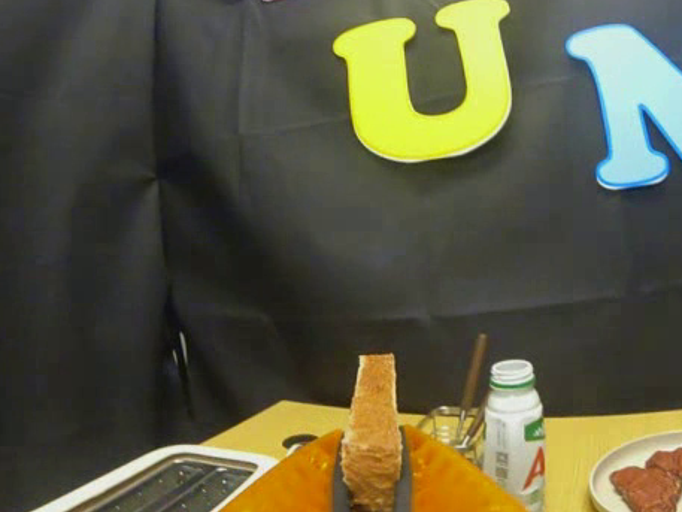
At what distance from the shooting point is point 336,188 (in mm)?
858

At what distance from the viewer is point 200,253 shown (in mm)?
1033

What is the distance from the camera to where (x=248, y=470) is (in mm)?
306

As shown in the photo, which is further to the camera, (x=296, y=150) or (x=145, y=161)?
(x=145, y=161)

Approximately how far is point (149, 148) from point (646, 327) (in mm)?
1097

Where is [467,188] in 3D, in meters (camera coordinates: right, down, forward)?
(0.201, -0.122, 0.752)

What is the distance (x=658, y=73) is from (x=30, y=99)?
114.4cm

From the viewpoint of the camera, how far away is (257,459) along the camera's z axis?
1.037 feet

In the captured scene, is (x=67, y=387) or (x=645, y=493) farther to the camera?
(x=67, y=387)

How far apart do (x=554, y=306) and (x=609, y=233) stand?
153 millimetres

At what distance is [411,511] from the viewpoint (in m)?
0.09

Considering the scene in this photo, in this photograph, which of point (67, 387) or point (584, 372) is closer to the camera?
point (584, 372)

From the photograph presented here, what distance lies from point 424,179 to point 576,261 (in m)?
0.29

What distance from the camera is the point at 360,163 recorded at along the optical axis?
0.84 m

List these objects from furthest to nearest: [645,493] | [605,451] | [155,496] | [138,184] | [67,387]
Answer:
1. [138,184]
2. [67,387]
3. [605,451]
4. [645,493]
5. [155,496]

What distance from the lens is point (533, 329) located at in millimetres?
704

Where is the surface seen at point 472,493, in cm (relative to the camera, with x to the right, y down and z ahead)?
(3.0, 6.4, 9.9)

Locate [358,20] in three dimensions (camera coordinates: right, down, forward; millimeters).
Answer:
(28, -520, 840)

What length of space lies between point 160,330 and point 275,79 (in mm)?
683

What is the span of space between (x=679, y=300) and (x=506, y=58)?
1.718ft

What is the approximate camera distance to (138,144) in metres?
1.04

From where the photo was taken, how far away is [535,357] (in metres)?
0.70

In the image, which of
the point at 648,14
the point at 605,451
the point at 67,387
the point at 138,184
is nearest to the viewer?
the point at 605,451
